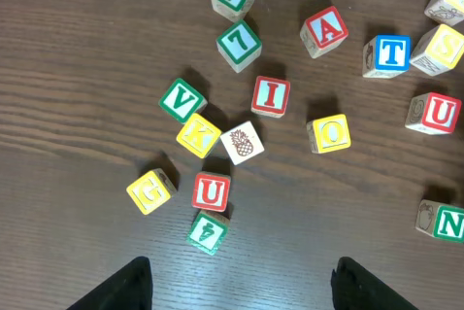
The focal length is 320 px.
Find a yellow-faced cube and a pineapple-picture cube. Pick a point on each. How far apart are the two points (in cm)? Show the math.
Yellow-faced cube: at (327, 129), depth ≈ 27.7 cm
Pineapple-picture cube: at (241, 140), depth ≈ 27.8 cm
Gap across the image ≈ 7.6 cm
Depth gap = 27.8 − 27.7 = 0.1 cm
Distance = √(gap across the image² + depth gap²) = √(7.6² + 0.1²) = 7.6 cm
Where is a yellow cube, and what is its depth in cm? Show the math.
Location: (152, 189)
Opposite edges: (135, 202), (168, 178)
Apparent size = √((168 − 135)² + (202 − 178)²) = 41 px
Actual size ≈ 3.6 cm
Depth = focal length × actual size ÷ apparent size = 320 × 3.6 ÷ 41 = 28.1 cm
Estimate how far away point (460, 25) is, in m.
0.300
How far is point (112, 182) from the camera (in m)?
0.312
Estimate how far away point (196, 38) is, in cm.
30.4
